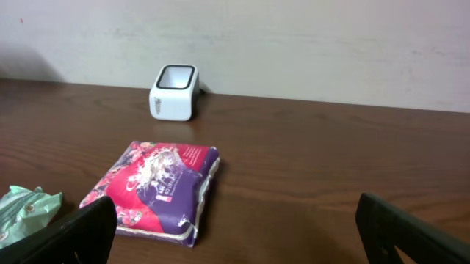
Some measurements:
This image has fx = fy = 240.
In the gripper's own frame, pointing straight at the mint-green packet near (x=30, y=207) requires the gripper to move down.
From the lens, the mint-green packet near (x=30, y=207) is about 25.8 cm away.
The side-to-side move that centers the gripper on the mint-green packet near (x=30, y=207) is 22.2 cm to the left.
